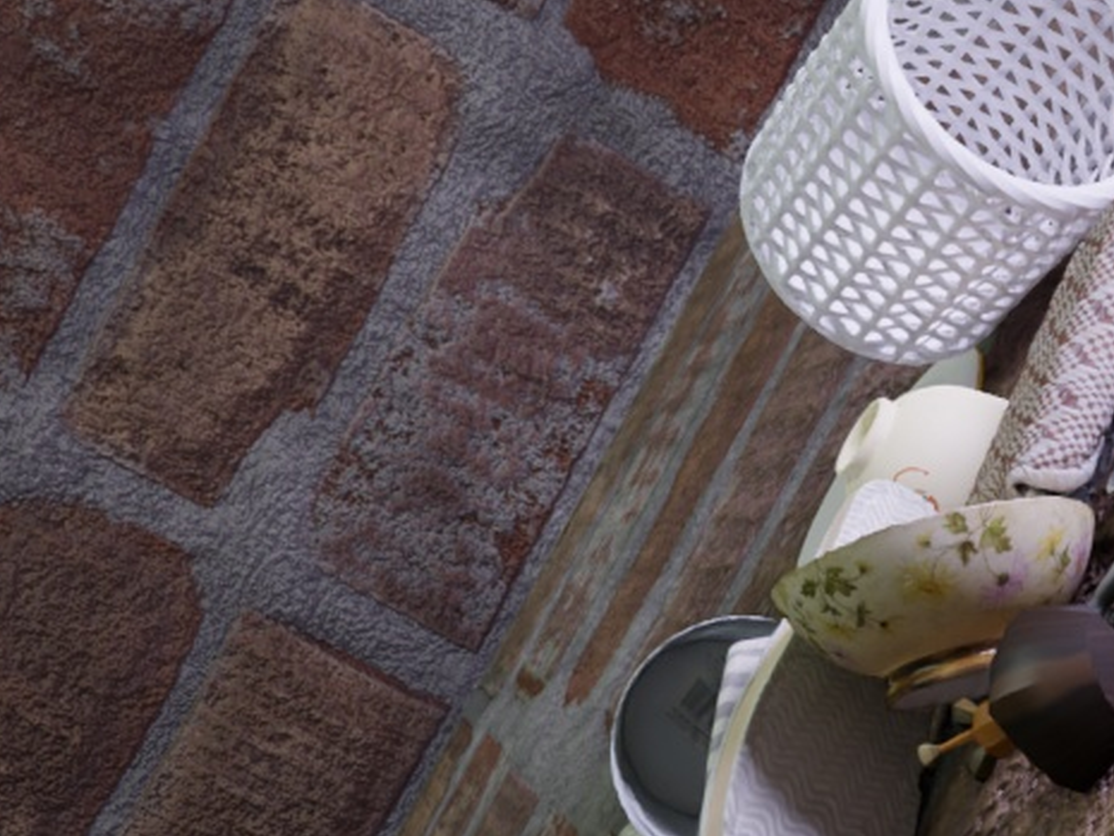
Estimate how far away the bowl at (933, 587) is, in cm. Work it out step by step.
Edges: (782, 618), (1094, 520)
Real size ≈ 14.2 cm
Size in pixels = sqrt((1094 - 782)^2 + (618 - 520)^2) = 327 px
Focal length ≈ 2200 px
Distance from the camera = focal length * real size / size in pixels = 2200 * 14.2 / 327 = 95.5 cm
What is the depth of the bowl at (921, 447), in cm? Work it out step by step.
Edges: (841, 448), (990, 447)
Real size ≈ 8.1 cm
Size in pixels = sqrt((990 - 841)^2 + (448 - 447)^2) = 149 px
Distance from the camera = focal length * real size / size in pixels = 2200 * 8.1 / 149 = 119.6 cm
